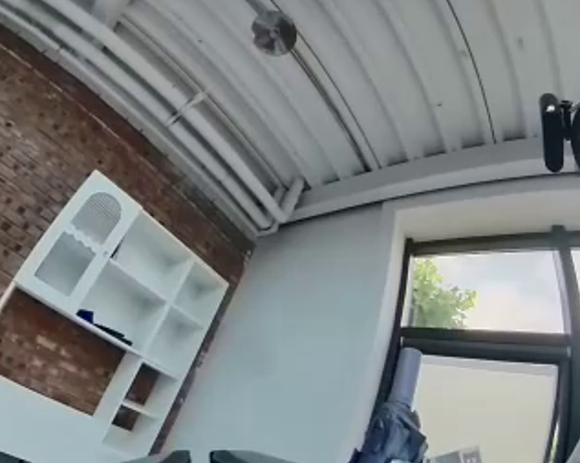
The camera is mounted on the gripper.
(1) Is the spot at pixel (434, 423) more in the foreground than the spot at pixel (269, 213)? Write 1 for yes and 0 for no.
Solution: 1
(2) Is the spot at pixel (48, 167) more in the foreground than the spot at pixel (227, 178)? Write 1 for yes and 0 for no.
Solution: 1
(3) Is the spot at pixel (403, 116) more in the foreground than the spot at pixel (290, 407)? Write 1 for yes and 0 for no.
Solution: 0
(4) If I'm looking through this camera, how far away is the spot at pixel (59, 86)? In m, please.
Solution: 1.31 meters
(5) Estimate the distance that separates the spot at pixel (290, 407) and the spot at pixel (48, 167). In m, please.
Solution: 1.85 meters
